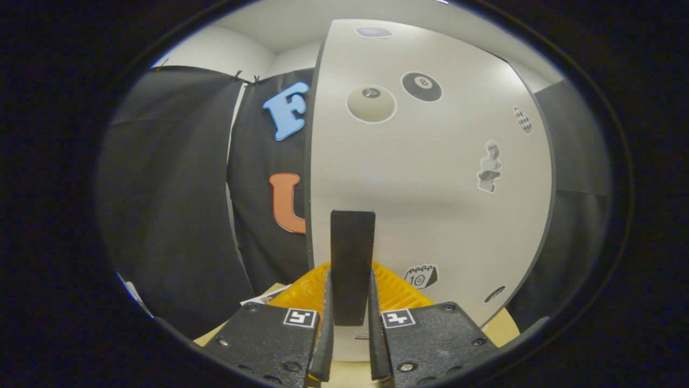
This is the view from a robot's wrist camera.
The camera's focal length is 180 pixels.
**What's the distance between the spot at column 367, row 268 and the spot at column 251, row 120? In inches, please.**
approx. 40.6 inches

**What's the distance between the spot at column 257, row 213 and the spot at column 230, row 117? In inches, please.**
approx. 25.9 inches

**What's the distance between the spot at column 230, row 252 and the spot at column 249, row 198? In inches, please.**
approx. 14.8 inches

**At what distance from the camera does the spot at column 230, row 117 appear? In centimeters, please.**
approx. 71.8 centimeters

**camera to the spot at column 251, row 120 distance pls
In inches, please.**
approx. 30.2 inches

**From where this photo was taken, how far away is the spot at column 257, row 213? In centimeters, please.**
approx. 78.6 centimeters

